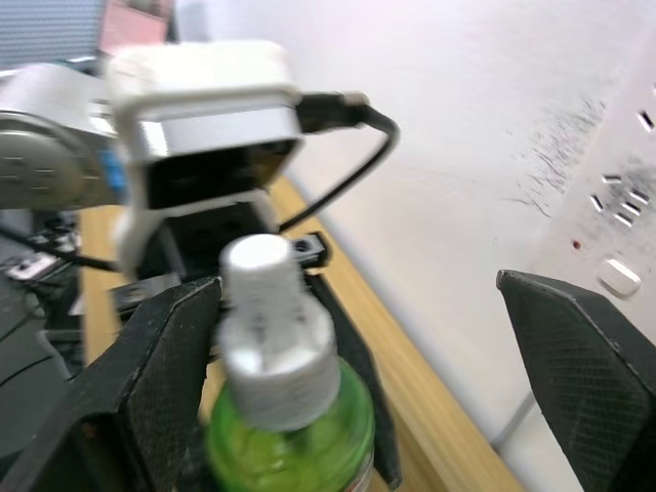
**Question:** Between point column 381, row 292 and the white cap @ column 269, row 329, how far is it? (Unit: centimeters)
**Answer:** Just about 38.4 centimeters.

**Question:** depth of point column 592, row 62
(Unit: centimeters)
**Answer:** It's 20.2 centimeters away.

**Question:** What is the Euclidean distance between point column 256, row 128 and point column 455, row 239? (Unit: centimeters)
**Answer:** Somewhere around 26.2 centimeters.

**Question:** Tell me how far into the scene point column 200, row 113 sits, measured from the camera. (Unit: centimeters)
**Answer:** Roughly 10.0 centimeters.

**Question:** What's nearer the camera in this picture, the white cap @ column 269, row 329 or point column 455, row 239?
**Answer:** It's the white cap @ column 269, row 329.

